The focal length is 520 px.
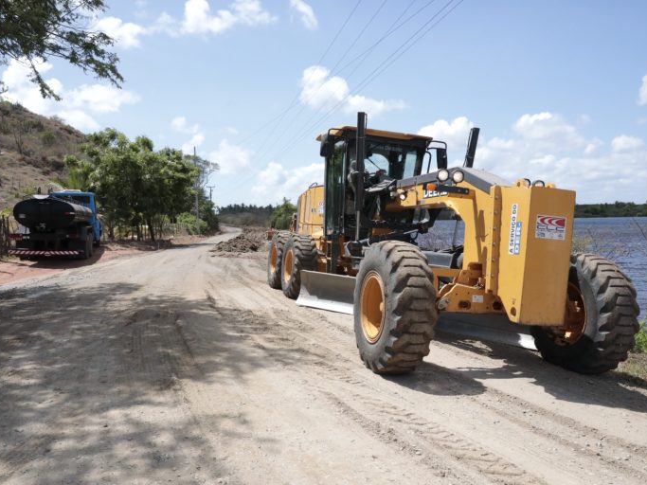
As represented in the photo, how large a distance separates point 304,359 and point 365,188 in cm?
322

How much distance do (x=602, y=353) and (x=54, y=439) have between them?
473cm

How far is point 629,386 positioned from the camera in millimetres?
5152

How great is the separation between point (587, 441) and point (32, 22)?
9.10m

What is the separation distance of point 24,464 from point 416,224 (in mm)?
6264

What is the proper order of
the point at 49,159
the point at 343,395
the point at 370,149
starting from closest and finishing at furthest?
1. the point at 343,395
2. the point at 370,149
3. the point at 49,159

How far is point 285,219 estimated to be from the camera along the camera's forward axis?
54111 mm

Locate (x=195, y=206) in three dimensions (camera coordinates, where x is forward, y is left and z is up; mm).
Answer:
(60611, 14959, 4264)

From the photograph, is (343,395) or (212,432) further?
(343,395)

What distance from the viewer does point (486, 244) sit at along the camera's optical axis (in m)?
5.26

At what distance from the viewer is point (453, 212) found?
21.0ft

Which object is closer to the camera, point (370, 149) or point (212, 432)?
point (212, 432)

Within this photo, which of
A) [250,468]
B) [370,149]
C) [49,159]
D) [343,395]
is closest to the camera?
[250,468]

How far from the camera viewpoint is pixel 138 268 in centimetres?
1603

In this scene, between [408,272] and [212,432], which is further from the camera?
[408,272]

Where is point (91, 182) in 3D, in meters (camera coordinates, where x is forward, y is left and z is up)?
(30.91, 13.90, 3.60)

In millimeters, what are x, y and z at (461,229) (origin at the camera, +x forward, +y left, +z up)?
(6702, -1766, 163)

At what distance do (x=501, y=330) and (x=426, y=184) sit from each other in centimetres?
187

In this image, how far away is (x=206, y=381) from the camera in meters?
4.94

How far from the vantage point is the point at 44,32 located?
8583 mm

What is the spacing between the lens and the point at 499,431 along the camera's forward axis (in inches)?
153

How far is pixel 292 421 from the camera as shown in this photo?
3988mm

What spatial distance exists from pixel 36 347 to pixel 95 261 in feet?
48.6
